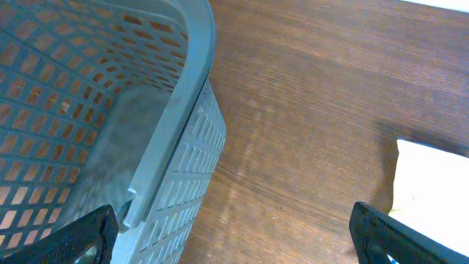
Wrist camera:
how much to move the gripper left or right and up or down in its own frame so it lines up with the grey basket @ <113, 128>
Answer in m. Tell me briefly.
Shift 0.227 m to the left and 0.115 m down.

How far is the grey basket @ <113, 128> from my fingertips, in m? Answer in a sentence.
The grey basket @ <113, 128> is located 0.414 m from the end effector's fingertips.

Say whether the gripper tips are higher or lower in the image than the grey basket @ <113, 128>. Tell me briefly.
In the image, the gripper tips appear lower than the grey basket @ <113, 128>.

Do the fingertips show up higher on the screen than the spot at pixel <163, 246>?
Yes.

